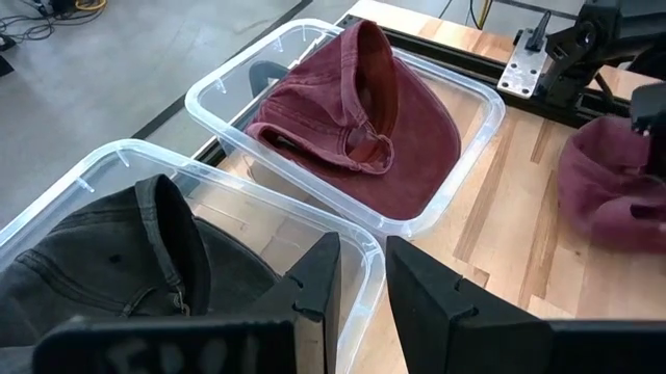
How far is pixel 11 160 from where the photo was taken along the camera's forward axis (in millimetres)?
1609

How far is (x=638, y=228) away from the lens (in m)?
0.364

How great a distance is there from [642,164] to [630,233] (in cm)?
10.5

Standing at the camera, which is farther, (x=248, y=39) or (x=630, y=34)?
(x=248, y=39)

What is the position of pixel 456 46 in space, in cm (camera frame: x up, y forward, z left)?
(26.1, 60.7, -21.8)

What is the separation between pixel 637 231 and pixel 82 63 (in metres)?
2.672

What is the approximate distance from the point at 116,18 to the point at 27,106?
0.944 metres

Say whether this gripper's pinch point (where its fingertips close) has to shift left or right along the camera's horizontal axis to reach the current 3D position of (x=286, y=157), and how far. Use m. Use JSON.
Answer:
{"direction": "left", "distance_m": 0.052}

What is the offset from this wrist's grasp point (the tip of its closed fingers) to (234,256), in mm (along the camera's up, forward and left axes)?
(-40, 194, 101)

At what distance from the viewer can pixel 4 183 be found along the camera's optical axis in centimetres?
153.1

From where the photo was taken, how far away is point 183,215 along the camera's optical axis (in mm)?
289

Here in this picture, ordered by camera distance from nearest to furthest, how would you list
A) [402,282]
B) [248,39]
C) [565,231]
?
1. [402,282]
2. [565,231]
3. [248,39]

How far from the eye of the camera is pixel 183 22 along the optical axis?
2.347 metres

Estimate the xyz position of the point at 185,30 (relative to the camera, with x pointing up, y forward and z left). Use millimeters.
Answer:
(1094, 2286, 1027)

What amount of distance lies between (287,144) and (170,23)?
2.582m

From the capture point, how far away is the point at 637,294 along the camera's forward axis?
35.1 centimetres

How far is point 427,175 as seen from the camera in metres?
0.335

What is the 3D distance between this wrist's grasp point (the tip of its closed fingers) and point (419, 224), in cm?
13.5

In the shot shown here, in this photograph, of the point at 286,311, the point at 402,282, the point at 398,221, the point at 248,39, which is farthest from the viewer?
the point at 248,39

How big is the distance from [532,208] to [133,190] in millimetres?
434

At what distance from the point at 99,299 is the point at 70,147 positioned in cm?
183.6

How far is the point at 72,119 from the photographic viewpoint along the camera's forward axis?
69.82 inches

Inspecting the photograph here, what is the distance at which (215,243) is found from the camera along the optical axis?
29.9 centimetres

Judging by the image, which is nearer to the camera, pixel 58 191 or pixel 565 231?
pixel 58 191

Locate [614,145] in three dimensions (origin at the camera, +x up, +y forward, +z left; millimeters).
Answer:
(57, 426, -356)

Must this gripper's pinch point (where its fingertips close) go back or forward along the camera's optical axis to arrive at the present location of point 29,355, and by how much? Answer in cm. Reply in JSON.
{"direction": "forward", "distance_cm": 7.0}

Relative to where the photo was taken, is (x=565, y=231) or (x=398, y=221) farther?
(x=565, y=231)
